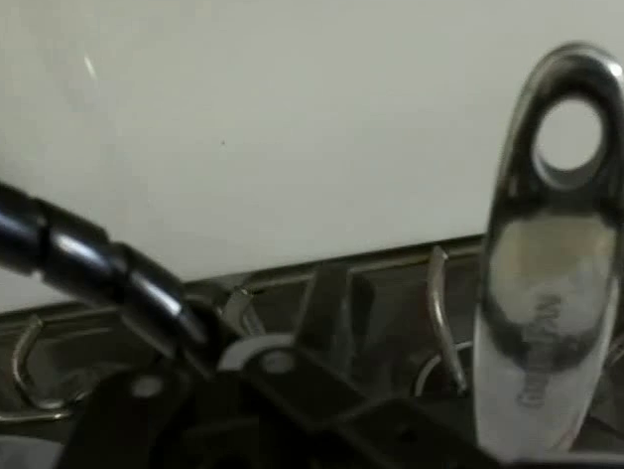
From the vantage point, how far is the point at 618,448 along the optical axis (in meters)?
0.347

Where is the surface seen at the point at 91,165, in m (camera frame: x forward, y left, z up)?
(0.340, 0.097, 0.031)

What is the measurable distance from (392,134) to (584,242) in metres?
0.171

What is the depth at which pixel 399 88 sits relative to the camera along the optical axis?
281mm

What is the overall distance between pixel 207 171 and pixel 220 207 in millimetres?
18

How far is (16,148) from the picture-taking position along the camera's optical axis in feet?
1.139

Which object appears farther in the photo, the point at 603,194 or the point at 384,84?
the point at 384,84

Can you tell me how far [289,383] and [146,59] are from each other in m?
0.224

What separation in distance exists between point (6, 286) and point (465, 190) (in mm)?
246

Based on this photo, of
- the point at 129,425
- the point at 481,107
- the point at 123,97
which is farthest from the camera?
the point at 123,97

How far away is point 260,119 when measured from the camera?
1.000 ft

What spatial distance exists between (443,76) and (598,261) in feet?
0.522

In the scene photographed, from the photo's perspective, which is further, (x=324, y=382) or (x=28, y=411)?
(x=28, y=411)

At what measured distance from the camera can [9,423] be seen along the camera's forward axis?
1.068 ft

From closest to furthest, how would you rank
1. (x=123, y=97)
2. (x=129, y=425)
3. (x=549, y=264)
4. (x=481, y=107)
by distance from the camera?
(x=129, y=425), (x=549, y=264), (x=481, y=107), (x=123, y=97)

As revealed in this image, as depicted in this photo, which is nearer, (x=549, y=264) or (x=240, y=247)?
(x=549, y=264)

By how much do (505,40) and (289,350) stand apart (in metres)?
0.181

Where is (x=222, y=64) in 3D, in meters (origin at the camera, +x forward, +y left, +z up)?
(0.297, 0.035, 0.068)

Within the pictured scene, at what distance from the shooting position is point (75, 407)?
332 mm

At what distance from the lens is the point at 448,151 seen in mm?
288

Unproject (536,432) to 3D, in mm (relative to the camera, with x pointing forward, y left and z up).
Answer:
(158, -50, -44)

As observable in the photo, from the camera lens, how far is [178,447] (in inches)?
4.16

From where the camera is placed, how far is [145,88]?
31.3 cm
